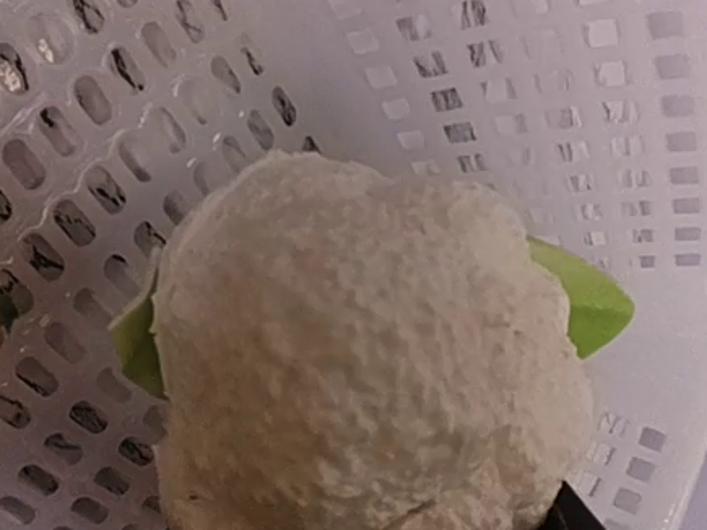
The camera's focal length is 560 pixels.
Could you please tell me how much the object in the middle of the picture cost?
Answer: I'm sorry, but I can't tell its price from the photo.
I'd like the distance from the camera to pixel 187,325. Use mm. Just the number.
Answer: 76
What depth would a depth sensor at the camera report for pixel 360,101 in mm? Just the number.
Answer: 144
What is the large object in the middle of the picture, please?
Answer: It is a white cauliflower, possibly a toy one.
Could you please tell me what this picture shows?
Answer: The picture shows a close view of a white cauliflower, which may be a toy, with green leaves sticking out at its sides, in front of white plastic surfaces full of holes.
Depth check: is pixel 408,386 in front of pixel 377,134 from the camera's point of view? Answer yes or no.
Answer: Yes.
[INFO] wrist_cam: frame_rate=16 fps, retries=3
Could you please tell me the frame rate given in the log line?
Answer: The frame rate in the log line is 16 fps.
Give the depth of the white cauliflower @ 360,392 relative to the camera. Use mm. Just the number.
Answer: 67
